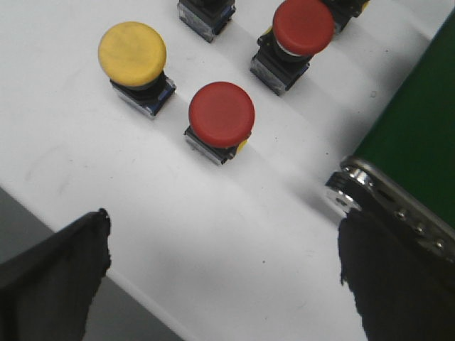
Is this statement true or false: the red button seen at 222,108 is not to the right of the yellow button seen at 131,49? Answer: false
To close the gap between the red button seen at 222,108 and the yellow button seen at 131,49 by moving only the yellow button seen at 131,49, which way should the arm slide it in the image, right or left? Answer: right
